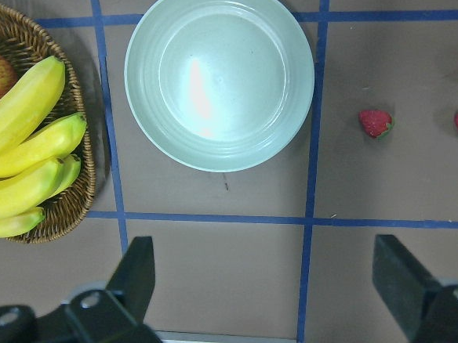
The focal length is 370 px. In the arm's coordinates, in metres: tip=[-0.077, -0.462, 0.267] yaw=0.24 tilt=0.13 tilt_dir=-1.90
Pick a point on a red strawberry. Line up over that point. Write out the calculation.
Red strawberry: at (377, 121)
Where the gripper would land: (268, 116)
Gap right in the image ≈ 0.113 m
Gap up in the image ≈ -0.002 m
Image right, in the arm's axes = (cos(yaw), sin(yaw)) = (cos(0.24), sin(0.24)) = (0.971, 0.238)
Image up, in the arm's axes = (-sin(yaw), cos(yaw)) = (-0.238, 0.971)
Move = gap right × image right + gap up × image up = 0.113 × (0.971, 0.238) + (-0.002) × (-0.238, 0.971) = (0.110, 0.025) m
Goal = tip + move = (-0.077, -0.462) + (0.110, 0.025) = (0.033, -0.437) m
Length of the move = √(0.110² + 0.025²) = 0.113 m
Lined up before moving (within 0.02 m)? 0.113 ≥ 0.02, so no
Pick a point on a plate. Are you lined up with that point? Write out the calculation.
Plate: at (219, 65)
Where the gripper would land: (268, 116)
Gap right in the image ≈ -0.053 m
Gap up in the image ≈ 0.055 m
Image right, in the arm's axes = (cos(yaw), sin(yaw)) = (cos(0.24), sin(0.24)) = (0.971, 0.238)
Image up, in the arm's axes = (-sin(yaw), cos(yaw)) = (-0.238, 0.971)
Move = gap right × image right + gap up × image up = -0.053 × (0.971, 0.238) + 0.055 × (-0.238, 0.971) = (-0.065, 0.041) m
Goal = tip + move = (-0.077, -0.462) + (-0.065, 0.041) = (-0.142, -0.421) m
Length of the move = √((-0.065)² + 0.041²) = 0.077 m
Lined up (within 0.02 m)? 0.077 ≥ 0.02, so no
